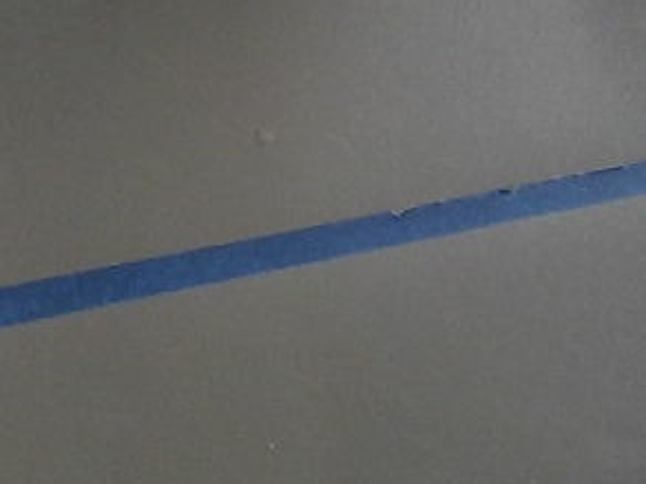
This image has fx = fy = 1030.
What is the depth value of the point at (x=600, y=3)?
(A) 0.572 meters (B) 0.160 meters (C) 0.302 meters
C
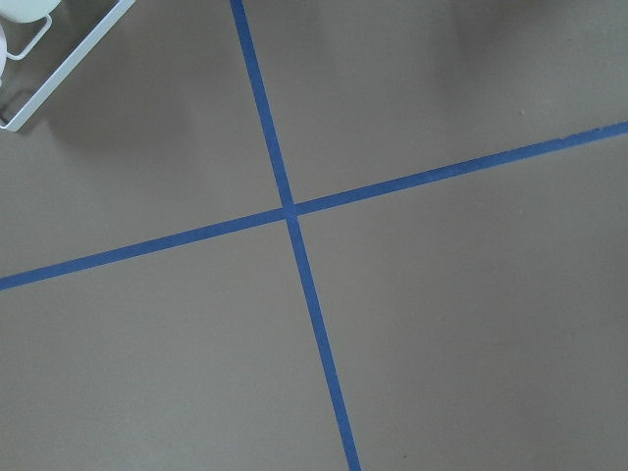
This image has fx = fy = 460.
What is the depth value of the point at (x=491, y=370)?
(A) 0.089 meters (B) 0.805 meters (C) 0.386 meters (D) 0.185 meters
C
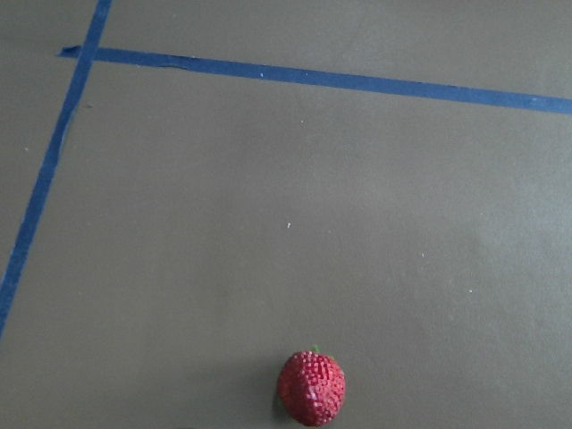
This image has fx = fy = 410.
What is the depth value of the point at (x=161, y=214)?
(A) 0.331 meters (B) 0.234 meters
B
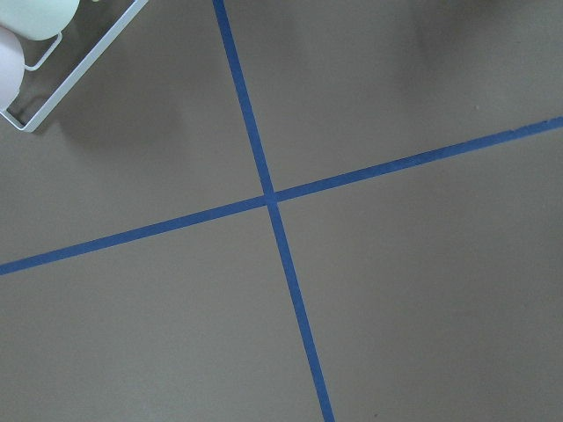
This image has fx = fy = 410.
What is the depth value of the point at (x=98, y=124)?
(A) 0.788 meters (B) 0.382 meters
B
